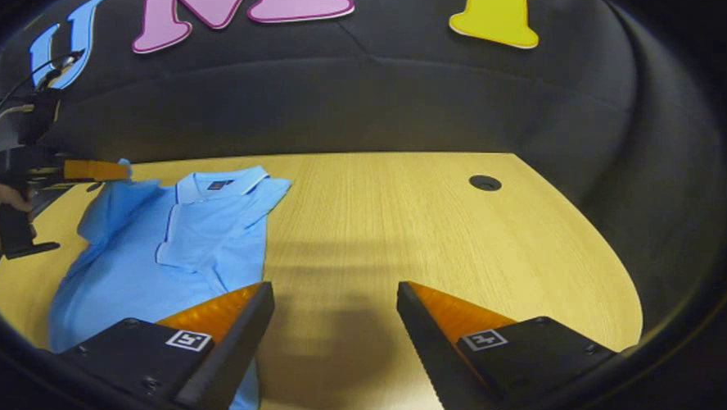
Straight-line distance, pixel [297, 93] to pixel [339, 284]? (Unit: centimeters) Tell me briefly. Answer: About 34.9 centimeters, straight-line.
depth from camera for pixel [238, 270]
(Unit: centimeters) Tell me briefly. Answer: 25.3 centimeters or so.
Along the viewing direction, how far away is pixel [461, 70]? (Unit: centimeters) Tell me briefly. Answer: I'd estimate 37.7 centimeters.
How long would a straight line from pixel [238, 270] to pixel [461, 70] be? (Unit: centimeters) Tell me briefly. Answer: Roughly 47.7 centimeters in a straight line.
